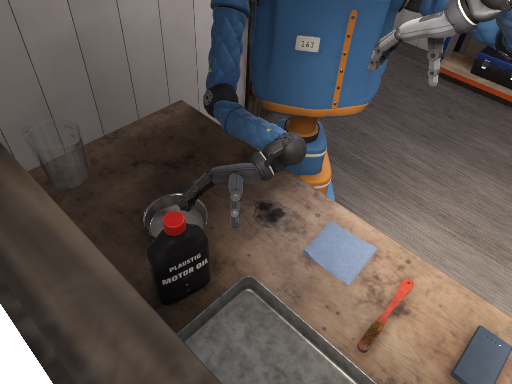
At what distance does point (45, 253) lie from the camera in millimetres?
378

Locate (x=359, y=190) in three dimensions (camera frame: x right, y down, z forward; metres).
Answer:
(0.605, -0.009, 2.319)

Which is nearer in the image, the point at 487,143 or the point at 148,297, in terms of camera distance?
the point at 148,297

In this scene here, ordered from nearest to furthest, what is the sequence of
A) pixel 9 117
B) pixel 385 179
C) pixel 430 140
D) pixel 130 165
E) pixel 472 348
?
pixel 472 348 → pixel 130 165 → pixel 9 117 → pixel 385 179 → pixel 430 140

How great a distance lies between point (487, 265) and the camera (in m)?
1.998

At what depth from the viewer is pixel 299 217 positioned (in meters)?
1.010

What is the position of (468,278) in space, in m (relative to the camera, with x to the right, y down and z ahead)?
(1.038, 0.423, 1.937)

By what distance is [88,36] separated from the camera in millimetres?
1568

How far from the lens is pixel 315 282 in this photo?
88.0cm

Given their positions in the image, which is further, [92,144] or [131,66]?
[131,66]

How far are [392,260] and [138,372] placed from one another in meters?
0.750

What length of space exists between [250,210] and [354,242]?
0.884 ft

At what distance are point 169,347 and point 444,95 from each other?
3.313m

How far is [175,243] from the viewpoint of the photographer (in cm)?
70.4

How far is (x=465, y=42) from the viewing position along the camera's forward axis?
337.9 cm

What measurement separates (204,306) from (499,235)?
76.26 inches

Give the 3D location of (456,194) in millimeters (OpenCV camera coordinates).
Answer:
(1185, 15, 2343)

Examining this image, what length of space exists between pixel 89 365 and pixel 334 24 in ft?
3.275

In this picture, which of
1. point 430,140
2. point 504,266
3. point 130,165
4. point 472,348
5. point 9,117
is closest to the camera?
point 472,348

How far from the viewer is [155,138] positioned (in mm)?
1196

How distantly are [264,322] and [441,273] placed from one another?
0.433 m

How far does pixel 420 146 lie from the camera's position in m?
2.643

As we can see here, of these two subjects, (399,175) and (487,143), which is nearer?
(399,175)
